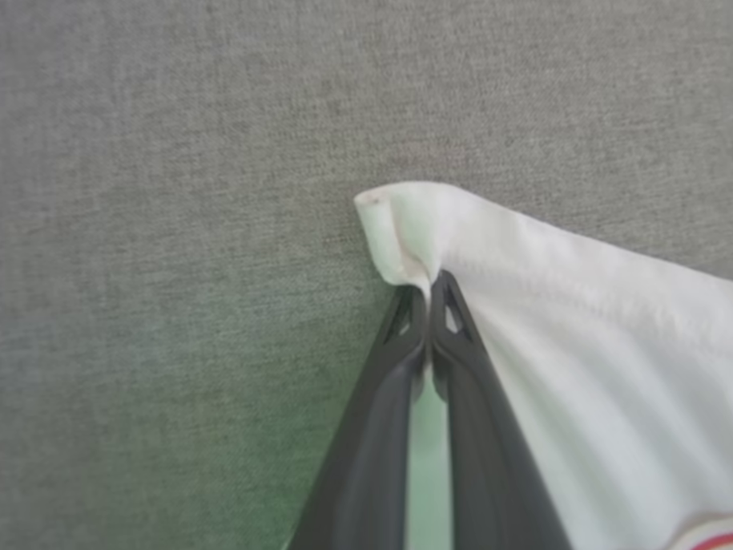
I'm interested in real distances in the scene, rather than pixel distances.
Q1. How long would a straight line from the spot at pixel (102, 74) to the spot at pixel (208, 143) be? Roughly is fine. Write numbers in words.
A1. Three centimetres

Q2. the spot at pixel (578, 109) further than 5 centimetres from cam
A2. Yes

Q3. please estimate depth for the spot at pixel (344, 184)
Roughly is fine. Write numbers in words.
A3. Nine centimetres

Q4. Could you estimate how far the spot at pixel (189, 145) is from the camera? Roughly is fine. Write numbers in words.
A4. Nine centimetres

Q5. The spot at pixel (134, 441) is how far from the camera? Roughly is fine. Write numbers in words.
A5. Ten centimetres

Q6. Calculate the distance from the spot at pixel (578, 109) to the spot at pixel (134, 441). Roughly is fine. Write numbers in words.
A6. Thirteen centimetres

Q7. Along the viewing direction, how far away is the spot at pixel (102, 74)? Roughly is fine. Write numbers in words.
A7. Nine centimetres

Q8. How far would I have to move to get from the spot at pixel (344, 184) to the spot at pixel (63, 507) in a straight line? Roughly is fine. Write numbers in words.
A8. Ten centimetres

